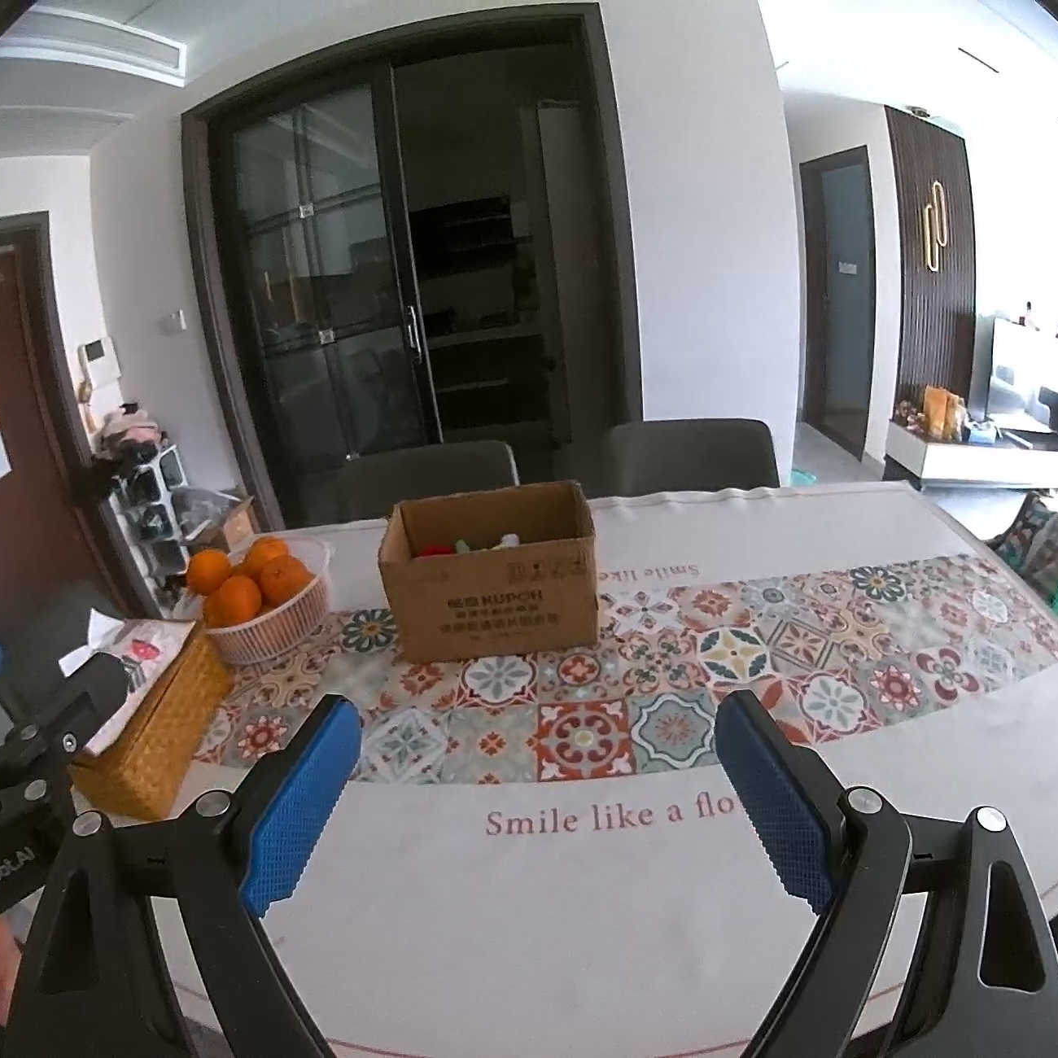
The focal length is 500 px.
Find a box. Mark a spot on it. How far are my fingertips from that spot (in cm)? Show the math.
Where the fingertips would meet: at (540, 698), depth ≈ 12.9 cm
Box: at (530, 596), depth ≈ 55.2 cm
Ahead = object depth − fingertip depth = 55.2 − 12.9 = 42.3 cm
Right of the fingertips ≈ -0.7 cm
Down from the fingertips ≈ 0.4 cm
Total distance = √(ahead² + right² + down²) = √(42.3² + (-0.7)² + 0.4²) = 42.3 cm
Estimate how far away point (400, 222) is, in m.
1.405
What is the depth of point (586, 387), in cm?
186.9
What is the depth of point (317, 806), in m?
0.091
